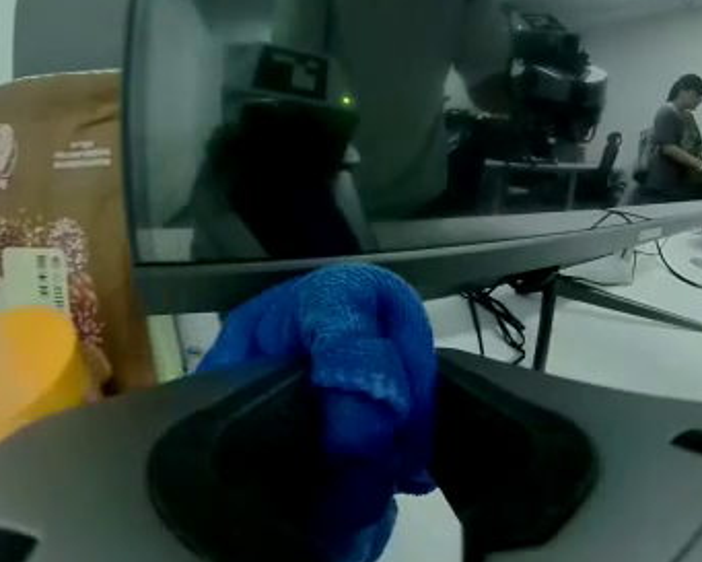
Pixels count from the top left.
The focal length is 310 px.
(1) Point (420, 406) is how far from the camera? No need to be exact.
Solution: It's roughly 9 cm from the lens.
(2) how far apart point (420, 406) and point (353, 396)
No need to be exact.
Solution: About 2 cm apart.
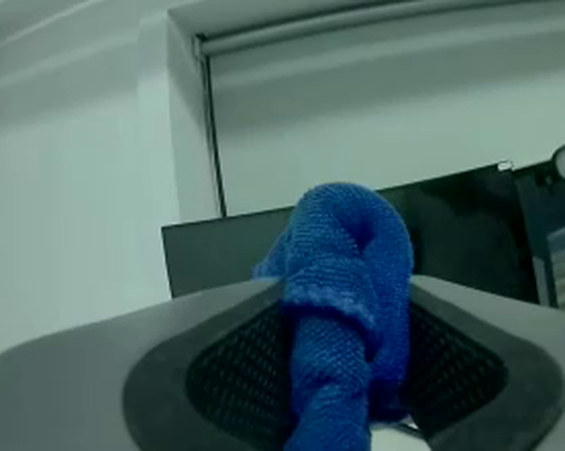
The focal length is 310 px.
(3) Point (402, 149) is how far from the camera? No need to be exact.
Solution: It's roughly 82 cm from the lens.
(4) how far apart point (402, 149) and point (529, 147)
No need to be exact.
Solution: About 41 cm apart.
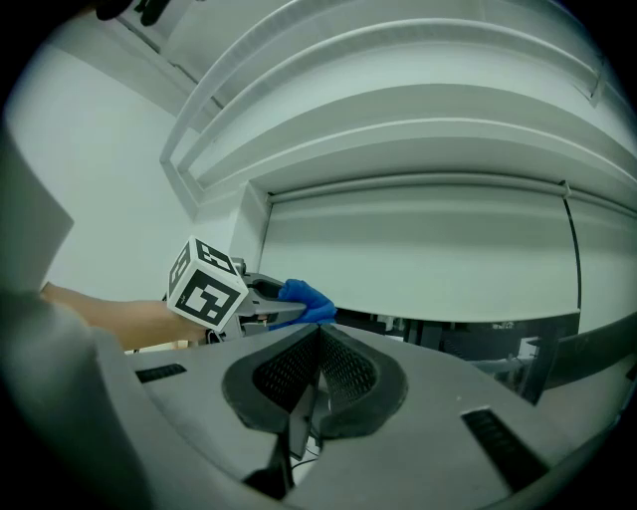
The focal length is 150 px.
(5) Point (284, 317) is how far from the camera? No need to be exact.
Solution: It's roughly 21 cm from the lens.
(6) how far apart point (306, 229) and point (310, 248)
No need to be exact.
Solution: About 11 cm apart.
